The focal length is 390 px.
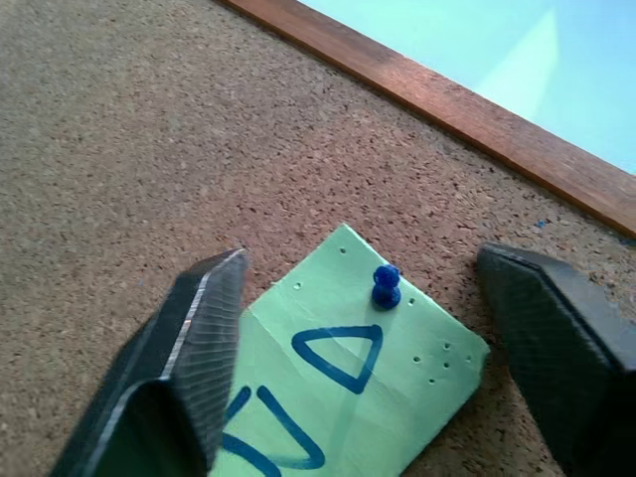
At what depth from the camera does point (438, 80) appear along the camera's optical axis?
0.135 metres

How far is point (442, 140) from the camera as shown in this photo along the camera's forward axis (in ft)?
0.412

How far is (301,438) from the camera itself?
8.9 cm

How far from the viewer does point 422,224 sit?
0.369 feet

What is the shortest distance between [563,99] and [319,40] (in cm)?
8.8

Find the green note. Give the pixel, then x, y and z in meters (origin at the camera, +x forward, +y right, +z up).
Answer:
(339, 397), at (0.092, 0.006, -0.038)

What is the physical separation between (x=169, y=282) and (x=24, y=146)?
82 mm

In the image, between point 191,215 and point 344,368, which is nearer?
point 344,368

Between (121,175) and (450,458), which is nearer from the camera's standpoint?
(450,458)

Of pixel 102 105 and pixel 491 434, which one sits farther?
pixel 102 105

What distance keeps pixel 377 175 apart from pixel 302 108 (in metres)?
0.038

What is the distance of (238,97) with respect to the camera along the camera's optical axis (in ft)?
0.460

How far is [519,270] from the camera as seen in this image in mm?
80

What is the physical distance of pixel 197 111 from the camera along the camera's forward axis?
13.9 centimetres

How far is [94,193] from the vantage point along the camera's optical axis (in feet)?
0.412

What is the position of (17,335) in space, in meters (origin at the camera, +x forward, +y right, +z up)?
(0.105, -0.081, -0.026)

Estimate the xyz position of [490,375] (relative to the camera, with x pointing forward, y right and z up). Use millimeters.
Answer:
(93, 42, -33)

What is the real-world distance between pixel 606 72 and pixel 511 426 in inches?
4.72
